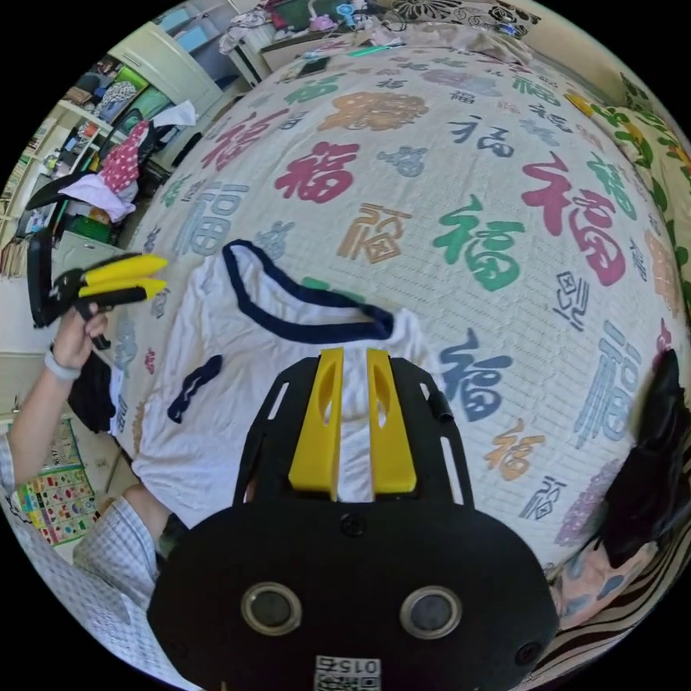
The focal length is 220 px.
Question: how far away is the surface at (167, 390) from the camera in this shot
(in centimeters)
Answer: Looks like 27.8 centimeters.

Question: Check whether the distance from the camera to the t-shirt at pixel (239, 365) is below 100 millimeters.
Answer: No.

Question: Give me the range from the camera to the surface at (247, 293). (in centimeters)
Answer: 24.2 centimeters.

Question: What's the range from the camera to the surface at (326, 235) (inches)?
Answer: Estimated at 8.8 inches.

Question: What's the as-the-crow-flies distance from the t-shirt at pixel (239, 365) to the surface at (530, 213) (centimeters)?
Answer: Around 37.9 centimeters.

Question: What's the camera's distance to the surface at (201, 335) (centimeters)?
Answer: Estimated at 25.9 centimeters.

